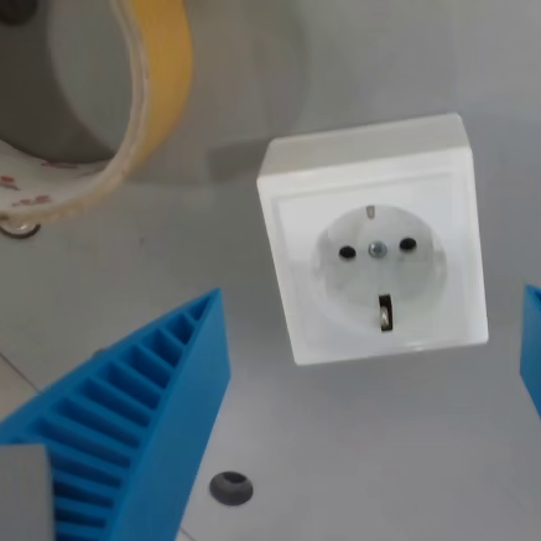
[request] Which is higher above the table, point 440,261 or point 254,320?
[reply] Point 440,261.
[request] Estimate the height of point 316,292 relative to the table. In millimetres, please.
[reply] 46 mm.
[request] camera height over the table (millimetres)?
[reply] 252 mm.
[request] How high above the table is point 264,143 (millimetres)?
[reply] 0 mm.
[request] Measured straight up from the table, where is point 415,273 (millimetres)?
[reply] 36 mm.
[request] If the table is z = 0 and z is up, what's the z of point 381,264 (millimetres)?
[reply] 32 mm.
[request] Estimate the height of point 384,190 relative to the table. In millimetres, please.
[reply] 48 mm.
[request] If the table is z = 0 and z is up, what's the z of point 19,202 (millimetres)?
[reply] 44 mm.
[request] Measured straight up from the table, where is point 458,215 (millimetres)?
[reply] 48 mm.
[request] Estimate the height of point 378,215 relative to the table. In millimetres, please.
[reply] 34 mm.
